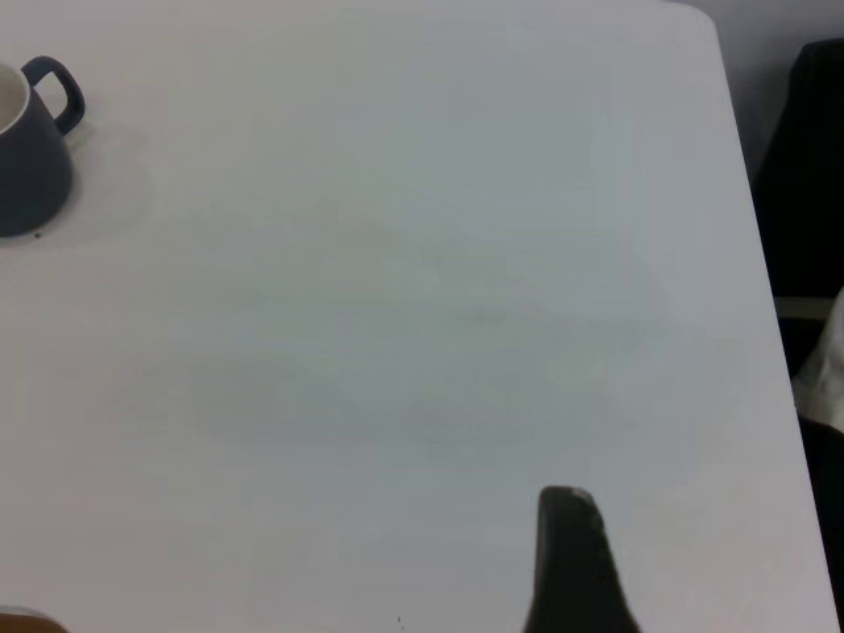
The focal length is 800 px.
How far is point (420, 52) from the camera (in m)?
0.663
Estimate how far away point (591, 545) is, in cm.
10.5
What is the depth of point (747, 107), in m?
0.885
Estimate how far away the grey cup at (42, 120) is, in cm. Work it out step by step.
Real size ≈ 11.0 cm
Edges: (42, 56), (42, 224)
Size in the image = 224 - 56 = 168 px
Distance from the camera = focal length × real size / size in the image = 800 × 11.0 / 168 = 52.4 cm
